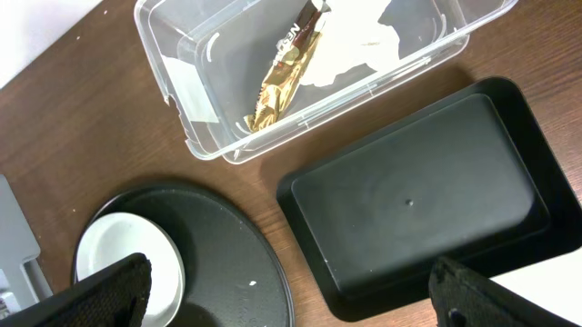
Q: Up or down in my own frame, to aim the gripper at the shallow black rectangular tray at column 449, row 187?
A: down
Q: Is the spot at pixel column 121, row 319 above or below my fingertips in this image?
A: below
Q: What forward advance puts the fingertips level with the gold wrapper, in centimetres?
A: about 25.2 centimeters
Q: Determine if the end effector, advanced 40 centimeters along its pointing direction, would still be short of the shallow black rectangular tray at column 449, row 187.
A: no
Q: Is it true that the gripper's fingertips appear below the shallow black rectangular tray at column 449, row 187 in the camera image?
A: yes
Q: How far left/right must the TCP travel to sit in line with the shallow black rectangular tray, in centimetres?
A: 18.2 centimeters right
